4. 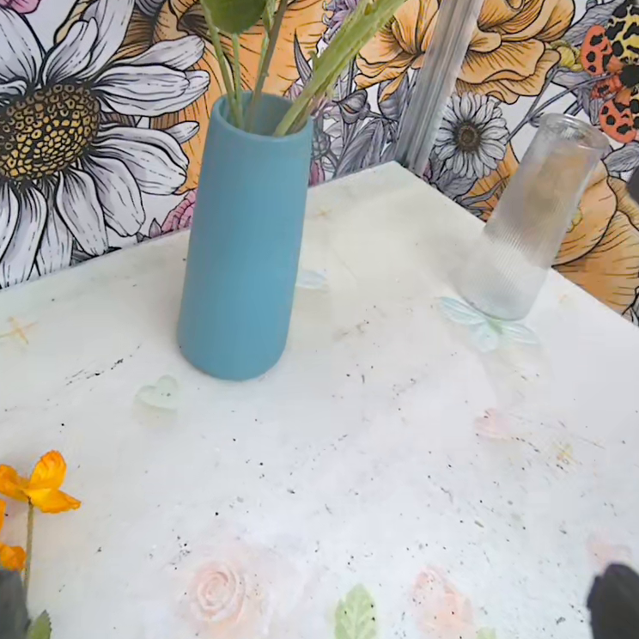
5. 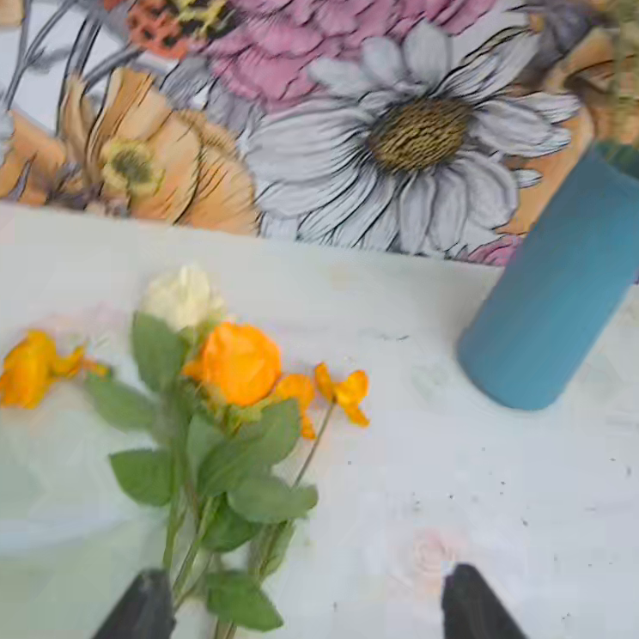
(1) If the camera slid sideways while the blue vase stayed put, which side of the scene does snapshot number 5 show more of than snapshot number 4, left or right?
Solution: left
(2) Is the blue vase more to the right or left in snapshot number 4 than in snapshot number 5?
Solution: left
